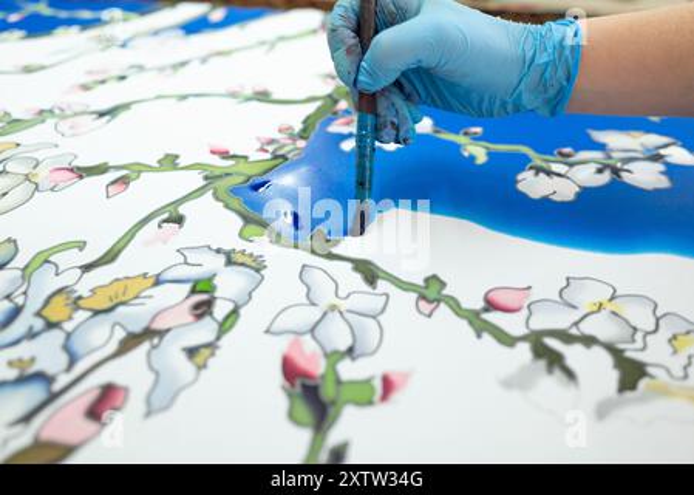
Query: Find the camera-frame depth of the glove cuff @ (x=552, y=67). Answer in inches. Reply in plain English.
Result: The camera sees the glove cuff @ (x=552, y=67) at a depth of 23.3 inches.
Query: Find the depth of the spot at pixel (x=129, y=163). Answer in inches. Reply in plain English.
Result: The camera sees the spot at pixel (x=129, y=163) at a depth of 25.2 inches.
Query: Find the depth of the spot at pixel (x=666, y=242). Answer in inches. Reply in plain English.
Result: The camera sees the spot at pixel (x=666, y=242) at a depth of 21.8 inches.
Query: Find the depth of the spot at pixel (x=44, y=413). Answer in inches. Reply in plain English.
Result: The camera sees the spot at pixel (x=44, y=413) at a depth of 17.3 inches.
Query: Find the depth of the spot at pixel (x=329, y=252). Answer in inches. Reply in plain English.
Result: The camera sees the spot at pixel (x=329, y=252) at a depth of 21.3 inches.
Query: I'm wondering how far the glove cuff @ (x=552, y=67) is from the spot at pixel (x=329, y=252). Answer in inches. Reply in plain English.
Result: Between the spot at pixel (x=329, y=252) and the glove cuff @ (x=552, y=67), the distance is 8.6 inches.
